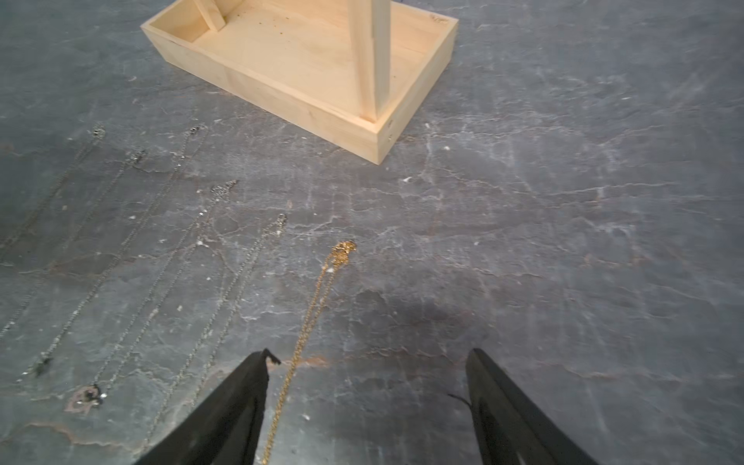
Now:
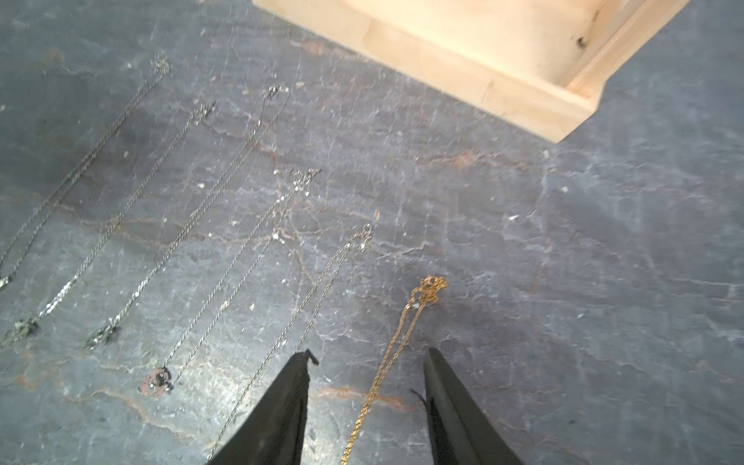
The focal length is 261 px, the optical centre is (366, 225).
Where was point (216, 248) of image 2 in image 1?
[145, 265]
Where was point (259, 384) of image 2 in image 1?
[187, 377]
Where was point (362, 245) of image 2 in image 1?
[277, 232]
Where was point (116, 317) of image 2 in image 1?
[49, 350]
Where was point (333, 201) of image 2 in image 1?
[250, 203]
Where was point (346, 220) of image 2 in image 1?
[262, 215]
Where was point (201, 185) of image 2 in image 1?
[132, 217]
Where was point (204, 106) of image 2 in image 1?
[135, 155]
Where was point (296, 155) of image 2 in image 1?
[216, 174]
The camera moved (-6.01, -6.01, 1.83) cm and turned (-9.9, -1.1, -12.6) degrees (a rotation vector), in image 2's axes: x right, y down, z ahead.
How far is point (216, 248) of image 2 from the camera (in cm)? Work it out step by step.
Match in image 1: (145, 265)
Lens distortion: small
Without the rotation = (145, 265) rotated by (9.9, 1.1, 12.6) degrees = (154, 172)
Shift in y = 172 − 248 = -76 px
Pixels from centre = 172 − 225 = -53 px
Depth = (focal length × move down − pixels from centre × move ahead) ÷ shift = (261 × (-6.01) − (-53) × 1.83) ÷ (-76) = (-1568.61 − (-96.99)) ÷ (-76) = -1471.62 ÷ (-76) = 19.4 cm
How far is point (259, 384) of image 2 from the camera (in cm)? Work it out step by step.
Match in image 1: (187, 377)
Lens distortion: small, but non-square pixels can throw off triangulation
Depth by eye ≈ 16.7 cm
